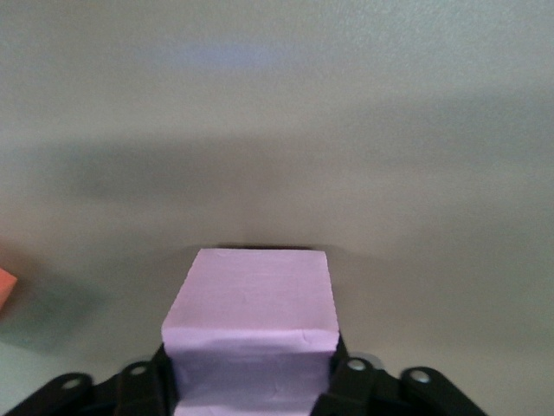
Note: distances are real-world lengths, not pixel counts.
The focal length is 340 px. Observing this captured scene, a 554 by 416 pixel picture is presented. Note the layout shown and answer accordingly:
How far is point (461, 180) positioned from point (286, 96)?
3.72 inches

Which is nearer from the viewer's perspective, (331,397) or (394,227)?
(331,397)

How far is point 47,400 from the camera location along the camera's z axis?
0.096m

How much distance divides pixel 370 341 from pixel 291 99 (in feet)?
0.489

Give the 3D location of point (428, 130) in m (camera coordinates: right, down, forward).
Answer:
(0.069, -0.037, 0.154)

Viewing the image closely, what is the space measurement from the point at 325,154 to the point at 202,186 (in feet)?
0.204

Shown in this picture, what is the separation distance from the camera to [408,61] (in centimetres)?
14.4

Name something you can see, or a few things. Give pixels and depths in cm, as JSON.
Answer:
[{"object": "orange-red block", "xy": [3, 290], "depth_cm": 18.3}, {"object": "light pink block", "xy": [251, 321], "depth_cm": 11.7}]

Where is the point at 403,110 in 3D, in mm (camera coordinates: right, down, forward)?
(57, -45, 151)

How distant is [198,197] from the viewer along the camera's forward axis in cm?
17.0

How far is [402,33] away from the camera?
0.139m

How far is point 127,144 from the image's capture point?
0.527 ft

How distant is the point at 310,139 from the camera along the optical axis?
0.157 metres

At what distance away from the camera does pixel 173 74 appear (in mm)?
148

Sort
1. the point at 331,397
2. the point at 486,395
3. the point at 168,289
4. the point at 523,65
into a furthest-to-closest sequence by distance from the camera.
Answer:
1. the point at 486,395
2. the point at 168,289
3. the point at 523,65
4. the point at 331,397

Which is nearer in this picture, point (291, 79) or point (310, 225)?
point (291, 79)

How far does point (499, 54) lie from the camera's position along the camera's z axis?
141mm

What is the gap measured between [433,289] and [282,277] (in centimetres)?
9.7
